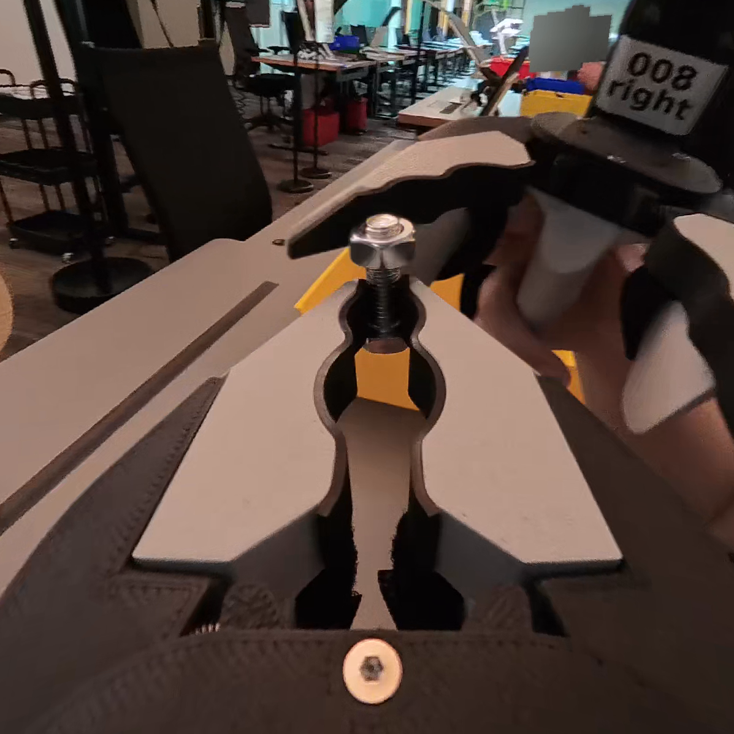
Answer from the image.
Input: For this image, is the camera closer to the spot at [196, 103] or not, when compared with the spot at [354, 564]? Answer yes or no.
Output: No.
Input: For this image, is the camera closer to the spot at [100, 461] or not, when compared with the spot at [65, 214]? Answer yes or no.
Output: Yes.
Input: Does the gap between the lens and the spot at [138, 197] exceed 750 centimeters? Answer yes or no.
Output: No.
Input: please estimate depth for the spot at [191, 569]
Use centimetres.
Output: 6.8 centimeters.
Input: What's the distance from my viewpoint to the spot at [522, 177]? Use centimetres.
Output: 15.8 centimeters.
